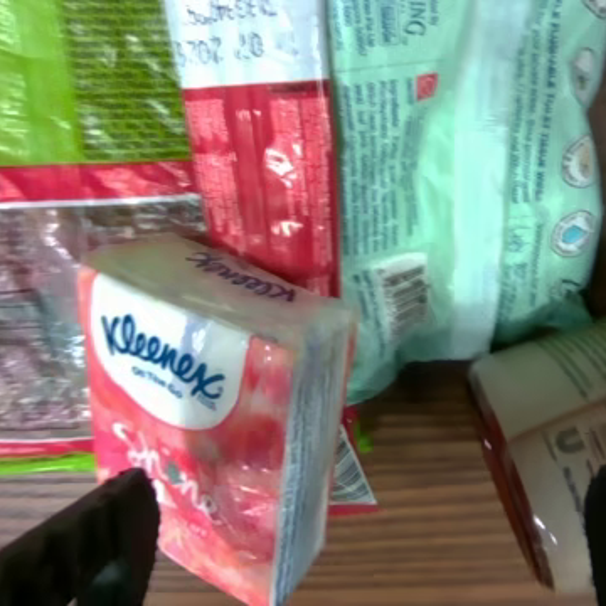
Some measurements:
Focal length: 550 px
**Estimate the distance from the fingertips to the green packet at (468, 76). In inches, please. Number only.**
3.4

